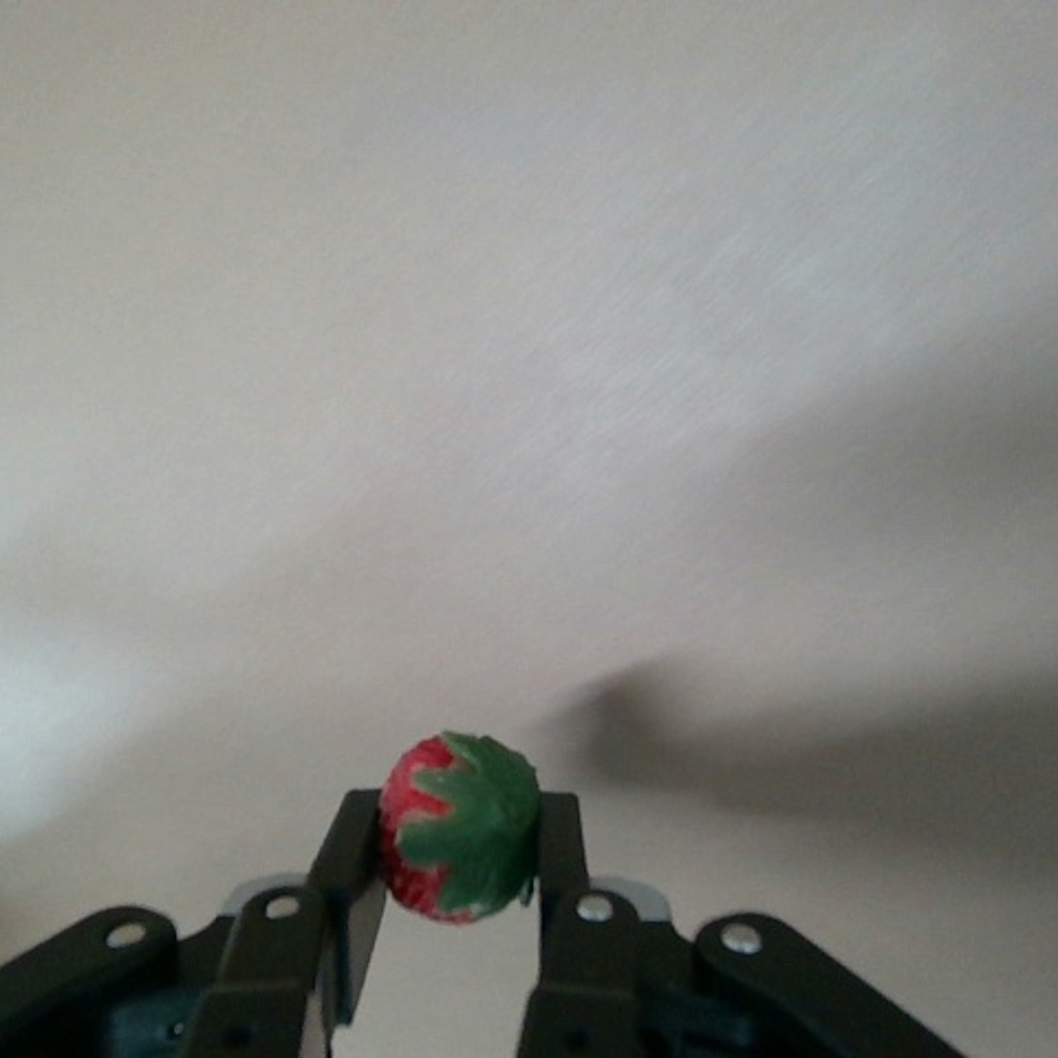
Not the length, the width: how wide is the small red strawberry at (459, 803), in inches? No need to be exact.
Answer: 1 inch
